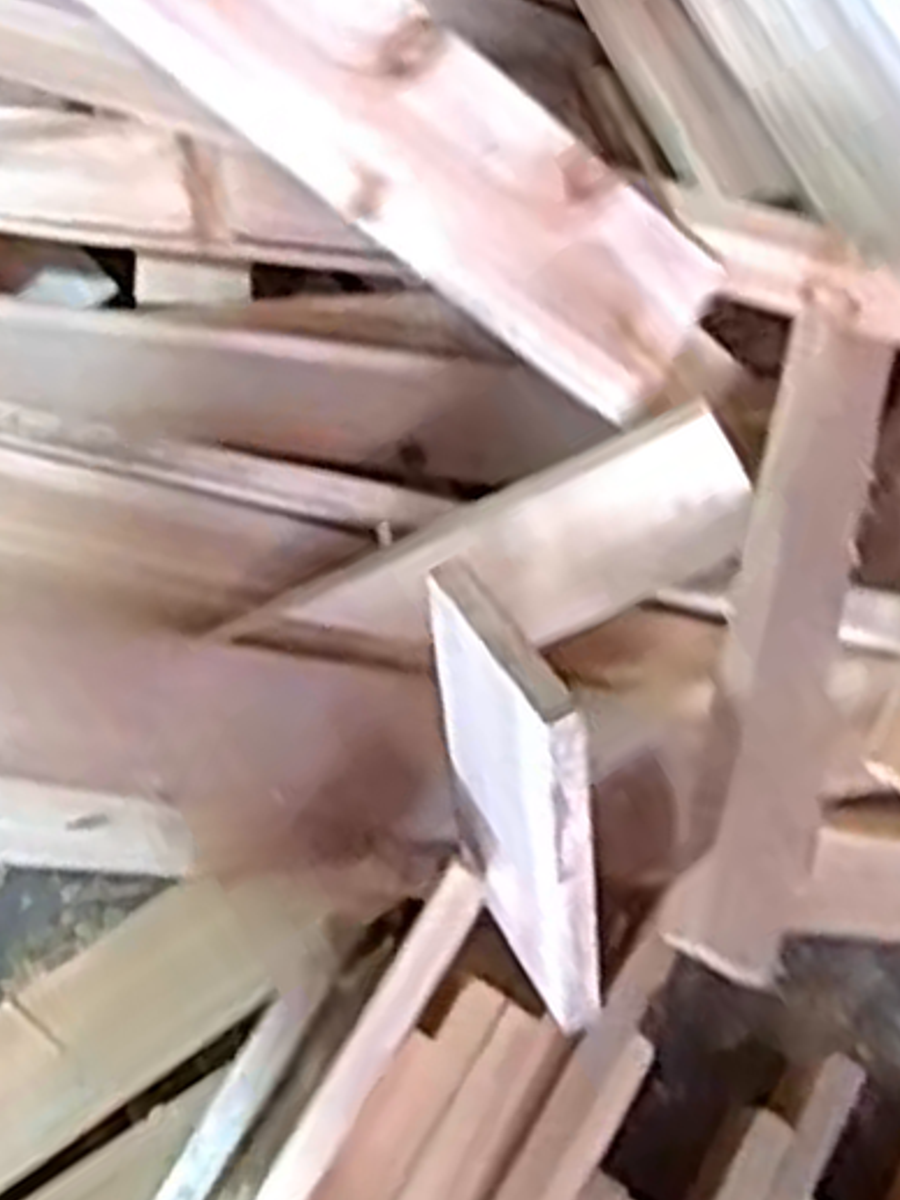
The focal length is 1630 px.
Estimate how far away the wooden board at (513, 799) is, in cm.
54.2
